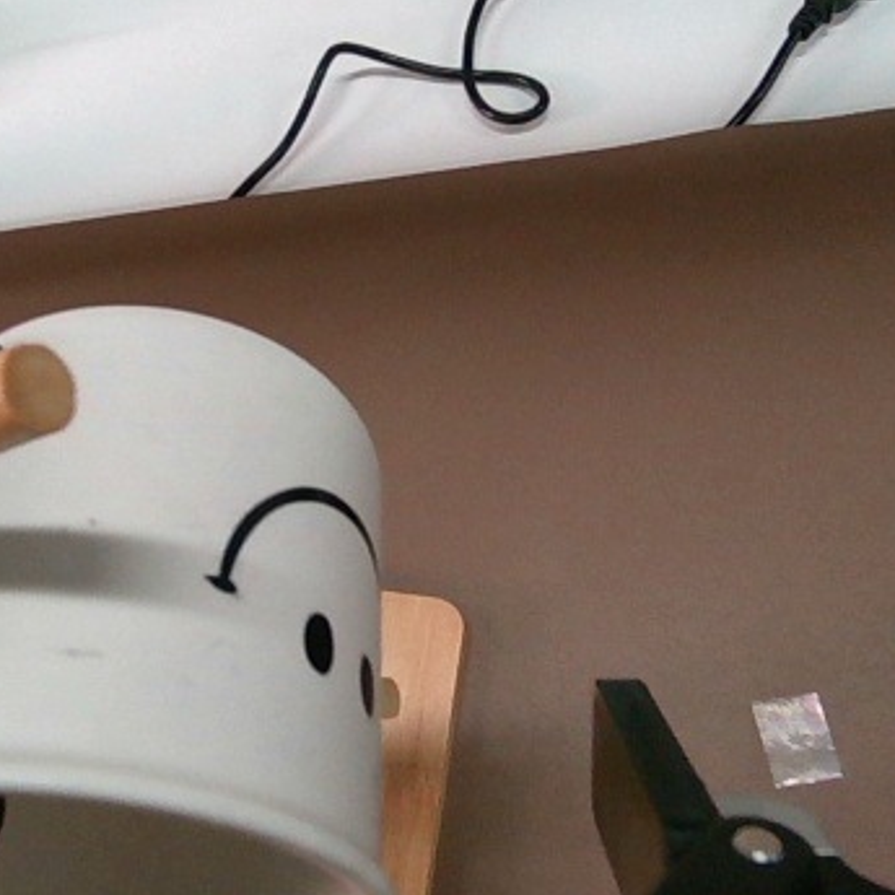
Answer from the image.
Suppose you drive the end effector forward by 80 mm. Would you still come up short of the small scrap?
a) No b) Yes
b)
How much do the fingers need to go left or right to get in line with the small scrap?
a) 168 mm to the left b) 168 mm to the right
b)
